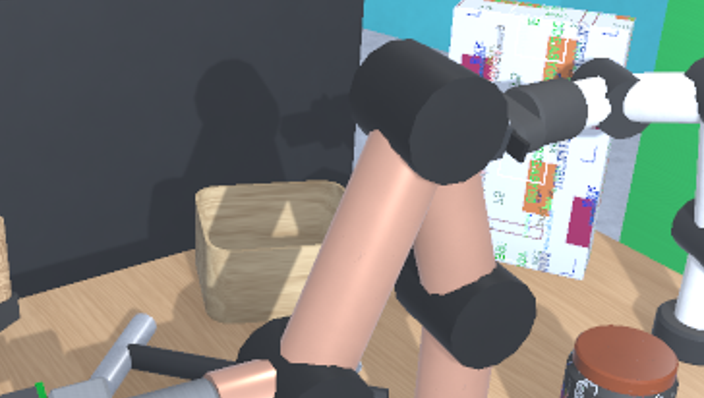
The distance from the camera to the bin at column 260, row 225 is 1190 millimetres.
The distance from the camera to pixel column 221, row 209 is 1169 millimetres.
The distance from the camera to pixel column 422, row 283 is 789 millimetres.
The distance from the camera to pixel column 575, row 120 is 962 millimetres.
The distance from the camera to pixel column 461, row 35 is 1121 millimetres.
